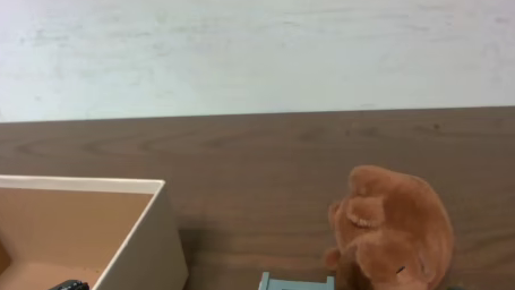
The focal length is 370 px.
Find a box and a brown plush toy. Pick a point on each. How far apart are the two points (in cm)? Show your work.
Box: at (8, 235), depth ~ 33.1 cm
Brown plush toy: at (391, 257), depth ~ 24.5 cm
Gap in the image plane ~ 31.7 cm
Depth gap = 33.1 - 24.5 = 8.6 cm
Distance = sqrt(gap in the image plane**2 + depth gap**2) = sqrt(31.7**2 + 8.6**2) = 32.8 cm
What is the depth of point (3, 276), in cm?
33.9
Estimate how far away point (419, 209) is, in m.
0.269
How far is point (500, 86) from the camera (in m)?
0.558
